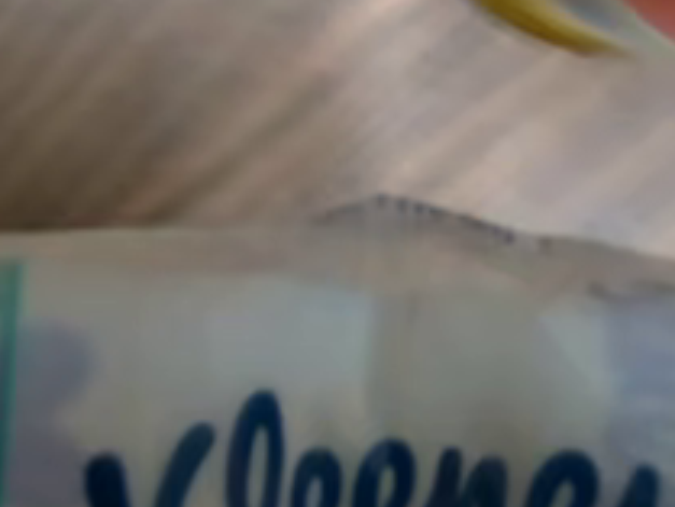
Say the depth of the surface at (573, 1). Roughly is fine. About 0.17 m.
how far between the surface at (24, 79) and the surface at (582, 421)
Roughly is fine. About 0.18 m.
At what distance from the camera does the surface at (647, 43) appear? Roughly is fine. About 0.17 m.
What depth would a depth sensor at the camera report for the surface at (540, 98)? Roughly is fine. About 0.23 m.
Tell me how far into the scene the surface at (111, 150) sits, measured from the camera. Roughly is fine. About 0.22 m.
